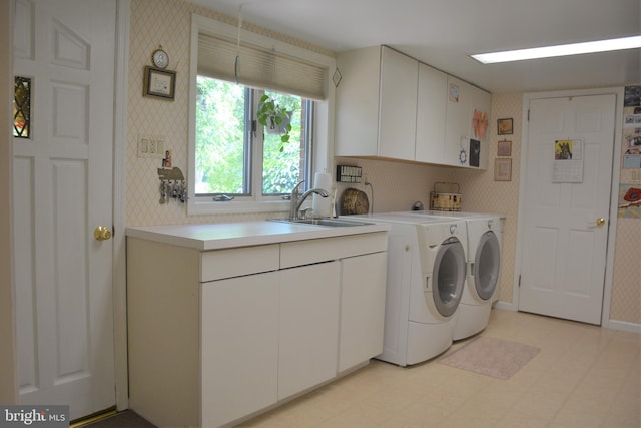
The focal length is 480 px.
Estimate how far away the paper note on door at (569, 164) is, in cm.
439.8
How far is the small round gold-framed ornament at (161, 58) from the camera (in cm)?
249.8
